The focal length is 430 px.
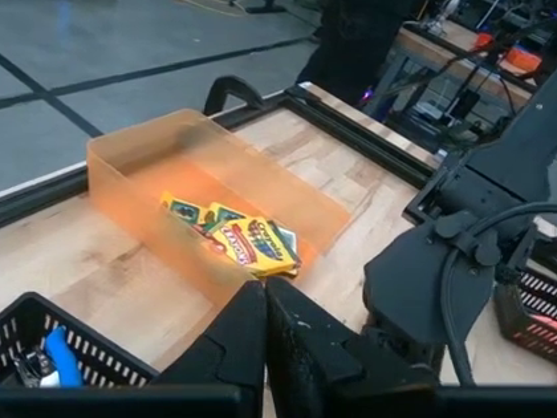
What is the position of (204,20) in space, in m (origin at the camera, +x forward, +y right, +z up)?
(3.892, -0.679, 1.713)

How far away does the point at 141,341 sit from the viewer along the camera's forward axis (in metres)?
0.351

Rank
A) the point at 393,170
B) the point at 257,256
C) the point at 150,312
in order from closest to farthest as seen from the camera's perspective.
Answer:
the point at 150,312, the point at 257,256, the point at 393,170

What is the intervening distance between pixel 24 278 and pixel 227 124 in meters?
0.413

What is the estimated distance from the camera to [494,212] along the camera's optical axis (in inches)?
12.10

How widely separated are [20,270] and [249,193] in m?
0.276

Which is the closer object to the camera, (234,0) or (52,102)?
(52,102)

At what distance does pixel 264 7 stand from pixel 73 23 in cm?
256.1

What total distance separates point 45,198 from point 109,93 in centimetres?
216.0

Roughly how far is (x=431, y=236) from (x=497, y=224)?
0.058 meters

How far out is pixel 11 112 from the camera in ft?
6.231

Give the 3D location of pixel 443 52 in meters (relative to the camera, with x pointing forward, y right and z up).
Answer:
(1.906, 0.683, 0.655)

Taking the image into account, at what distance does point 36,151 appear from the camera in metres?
1.760

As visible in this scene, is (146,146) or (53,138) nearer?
(146,146)

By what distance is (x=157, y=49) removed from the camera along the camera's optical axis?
3.041 m

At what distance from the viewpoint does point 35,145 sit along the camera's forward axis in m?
1.787

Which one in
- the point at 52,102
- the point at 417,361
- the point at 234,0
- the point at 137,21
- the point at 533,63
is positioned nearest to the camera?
the point at 417,361

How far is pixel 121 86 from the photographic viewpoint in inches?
96.61

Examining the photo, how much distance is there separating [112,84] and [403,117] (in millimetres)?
1873

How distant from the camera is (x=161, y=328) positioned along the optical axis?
0.369 m

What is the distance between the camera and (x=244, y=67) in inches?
133.96

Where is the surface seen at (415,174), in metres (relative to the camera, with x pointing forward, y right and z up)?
(0.798, 0.240, 0.060)
